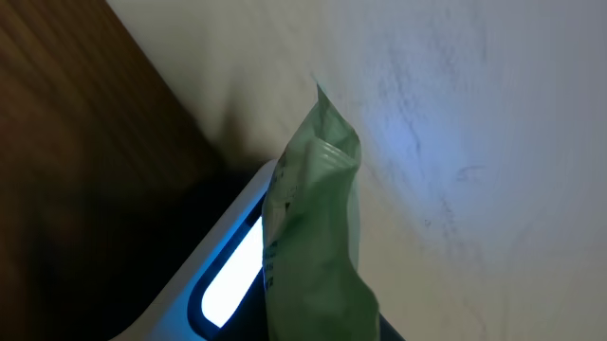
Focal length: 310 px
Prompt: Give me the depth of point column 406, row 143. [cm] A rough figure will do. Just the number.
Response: 19

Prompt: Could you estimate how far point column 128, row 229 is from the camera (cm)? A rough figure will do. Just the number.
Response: 17

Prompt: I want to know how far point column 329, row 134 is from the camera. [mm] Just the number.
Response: 86

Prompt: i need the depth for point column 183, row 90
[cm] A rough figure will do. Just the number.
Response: 21

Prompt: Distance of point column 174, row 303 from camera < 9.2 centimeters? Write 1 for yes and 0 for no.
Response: 0

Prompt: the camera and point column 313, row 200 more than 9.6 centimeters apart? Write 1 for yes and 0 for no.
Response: 0

